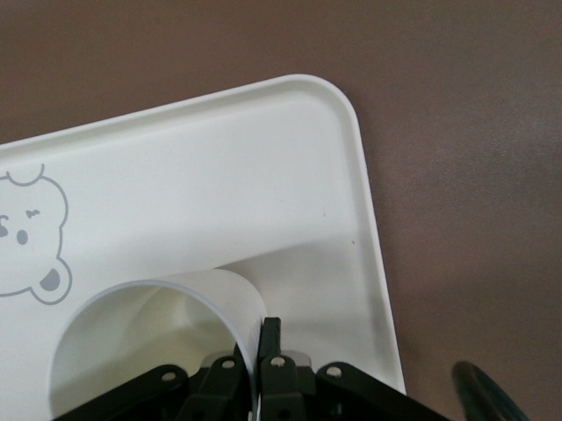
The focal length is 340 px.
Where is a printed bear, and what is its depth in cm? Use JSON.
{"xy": [31, 233], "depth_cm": 21.9}
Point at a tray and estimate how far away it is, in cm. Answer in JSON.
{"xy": [220, 158], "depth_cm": 19.9}
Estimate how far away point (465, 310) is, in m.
0.180
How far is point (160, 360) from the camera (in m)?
0.181
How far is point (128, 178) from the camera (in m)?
0.208
